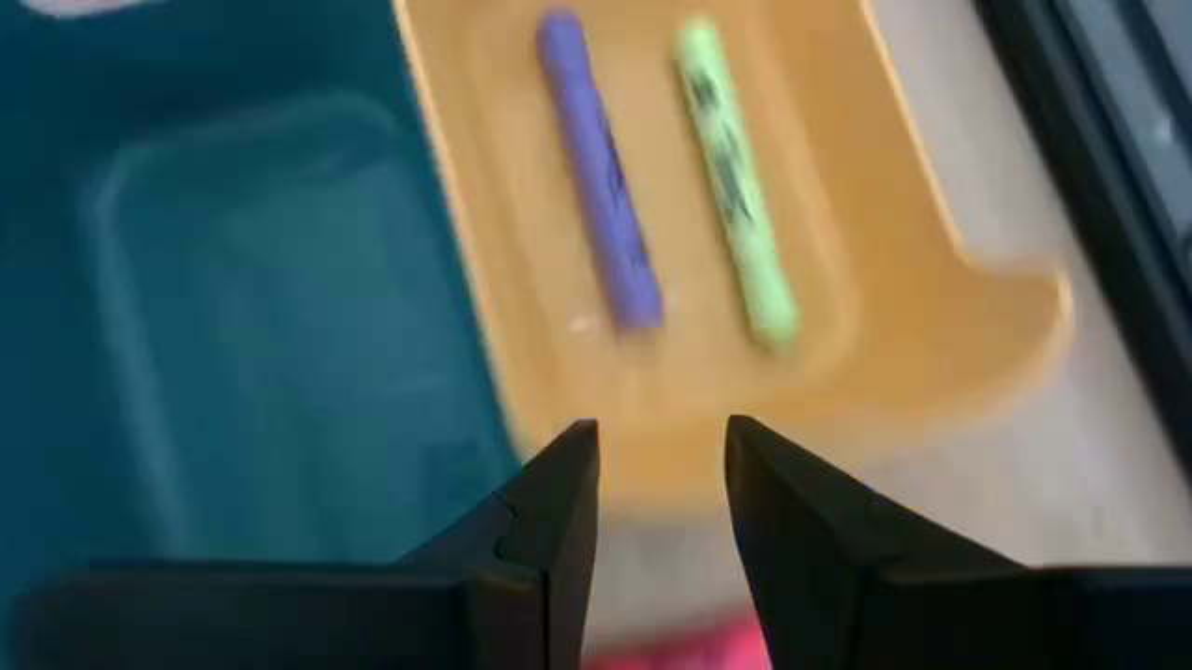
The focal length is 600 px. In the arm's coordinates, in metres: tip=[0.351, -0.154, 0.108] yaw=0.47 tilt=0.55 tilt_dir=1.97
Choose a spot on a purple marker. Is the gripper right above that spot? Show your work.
Purple marker: at (600, 168)
Where the gripper would land: (617, 447)
Gap right in the image ≈ -0.006 m
Gap up in the image ≈ 0.097 m
Image right, in the arm's axes = (cos(yaw), sin(yaw)) = (cos(0.47), sin(0.47)) = (0.892, 0.453)
Image up, in the arm's axes = (-sin(yaw), cos(yaw)) = (-0.453, 0.892)
Move = gap right × image right + gap up × image up = -0.006 × (0.892, 0.453) + 0.097 × (-0.453, 0.892) = (-0.049, 0.084) m
Goal = tip + move = (0.351, -0.154) + (-0.049, 0.084) = (0.302, -0.070) m
Distance to move = √((-0.049)² + 0.084²) = 0.097 m
Lined up (within 0.02 m)? 0.097 ≥ 0.02, so no
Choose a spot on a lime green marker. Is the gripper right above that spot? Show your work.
Lime green marker: at (734, 181)
Where the gripper would land: (617, 447)
Gap right in the image ≈ 0.044 m
Gap up in the image ≈ 0.095 m
Image right, in the arm's axes = (cos(yaw), sin(yaw)) = (cos(0.47), sin(0.47)) = (0.892, 0.453)
Image up, in the arm's axes = (-sin(yaw), cos(yaw)) = (-0.453, 0.892)
Move = gap right × image right + gap up × image up = 0.044 × (0.892, 0.453) + 0.095 × (-0.453, 0.892) = (-0.004, 0.105) m
Goal = tip + move = (0.351, -0.154) + (-0.004, 0.105) = (0.347, -0.049) m
Distance to move = √((-0.004)² + 0.105²) = 0.105 m
Lined up (within 0.02 m)? 0.105 ≥ 0.02, so no
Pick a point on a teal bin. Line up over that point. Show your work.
Teal bin: at (243, 278)
Where the gripper would land: (617, 447)
Gap right in the image ≈ -0.133 m
Gap up in the image ≈ 0.059 m
Image right, in the arm's axes = (cos(yaw), sin(yaw)) = (cos(0.47), sin(0.47)) = (0.892, 0.453)
Image up, in the arm's axes = (-sin(yaw), cos(yaw)) = (-0.453, 0.892)
Move = gap right × image right + gap up × image up = -0.133 × (0.892, 0.453) + 0.059 × (-0.453, 0.892) = (-0.145, -0.008) m
Goal = tip + move = (0.351, -0.154) + (-0.145, -0.008) = (0.206, -0.162) m
Distance to move = √((-0.145)² + (-0.008)²) = 0.145 m
Lined up already (within 0.02 m)? 0.145 ≥ 0.02, so no
